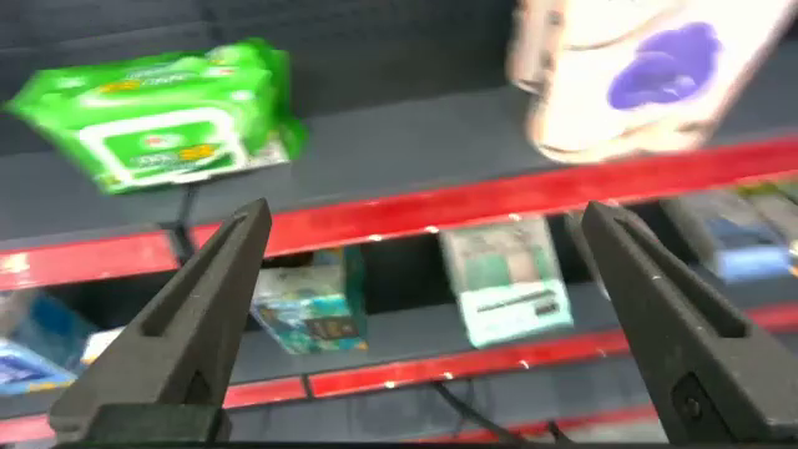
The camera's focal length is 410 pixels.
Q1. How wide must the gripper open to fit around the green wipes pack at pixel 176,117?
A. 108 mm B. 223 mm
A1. A

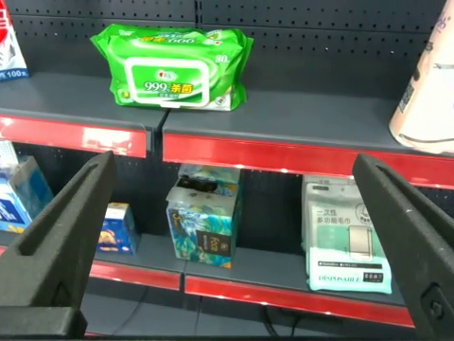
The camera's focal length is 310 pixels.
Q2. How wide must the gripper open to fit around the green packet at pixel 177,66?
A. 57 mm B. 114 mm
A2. B

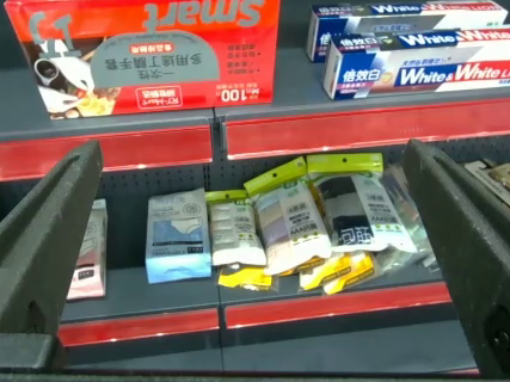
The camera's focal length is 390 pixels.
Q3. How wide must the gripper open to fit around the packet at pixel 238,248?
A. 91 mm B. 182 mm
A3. A

